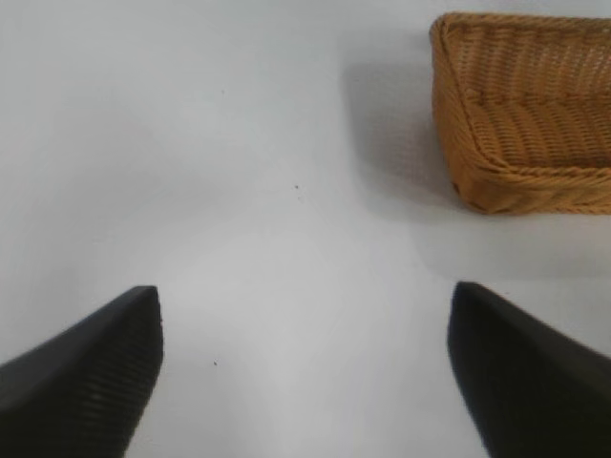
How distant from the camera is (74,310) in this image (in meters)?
0.362

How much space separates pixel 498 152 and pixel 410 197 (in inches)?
3.82

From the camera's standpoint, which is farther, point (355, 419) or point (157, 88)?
point (157, 88)

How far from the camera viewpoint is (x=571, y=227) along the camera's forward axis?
0.445 metres

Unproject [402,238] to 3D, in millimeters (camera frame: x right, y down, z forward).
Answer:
(78, 19, 423)

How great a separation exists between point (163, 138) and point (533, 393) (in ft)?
1.397

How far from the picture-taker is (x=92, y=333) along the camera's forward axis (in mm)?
92

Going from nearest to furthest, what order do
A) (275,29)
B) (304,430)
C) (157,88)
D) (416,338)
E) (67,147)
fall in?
1. (304,430)
2. (416,338)
3. (67,147)
4. (157,88)
5. (275,29)

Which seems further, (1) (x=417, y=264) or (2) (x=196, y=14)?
(2) (x=196, y=14)

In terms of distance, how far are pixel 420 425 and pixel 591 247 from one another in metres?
0.227

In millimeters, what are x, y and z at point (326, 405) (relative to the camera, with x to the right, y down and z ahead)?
(10, 132, 342)

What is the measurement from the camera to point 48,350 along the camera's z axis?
0.086m

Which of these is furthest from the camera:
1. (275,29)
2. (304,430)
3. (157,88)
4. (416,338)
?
(275,29)

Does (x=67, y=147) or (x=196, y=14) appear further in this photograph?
(x=196, y=14)

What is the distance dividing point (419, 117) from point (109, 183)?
0.305 m

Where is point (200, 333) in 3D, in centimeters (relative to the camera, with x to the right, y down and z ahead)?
(-8.1, 8.6, 36.1)

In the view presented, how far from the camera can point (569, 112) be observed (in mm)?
505

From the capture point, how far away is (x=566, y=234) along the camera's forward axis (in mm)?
441

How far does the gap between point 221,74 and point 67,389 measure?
1.552 feet

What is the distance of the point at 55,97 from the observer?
47.6cm

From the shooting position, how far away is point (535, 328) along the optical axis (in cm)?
9.5

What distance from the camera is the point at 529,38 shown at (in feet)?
1.574

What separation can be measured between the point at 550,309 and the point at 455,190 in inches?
4.87
